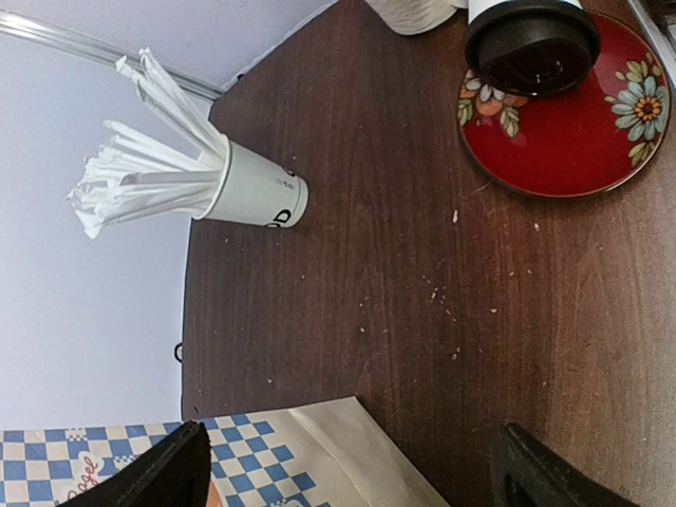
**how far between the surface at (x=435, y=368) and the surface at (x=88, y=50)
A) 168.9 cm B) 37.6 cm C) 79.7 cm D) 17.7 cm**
C)

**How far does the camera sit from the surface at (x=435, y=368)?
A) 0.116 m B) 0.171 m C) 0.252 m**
C)

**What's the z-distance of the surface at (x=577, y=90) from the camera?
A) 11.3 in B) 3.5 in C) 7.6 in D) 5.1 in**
C)

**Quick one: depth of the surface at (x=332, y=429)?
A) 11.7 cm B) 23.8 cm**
B)

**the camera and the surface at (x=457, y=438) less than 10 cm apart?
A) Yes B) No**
B)

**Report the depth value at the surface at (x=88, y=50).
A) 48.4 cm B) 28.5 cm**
A)

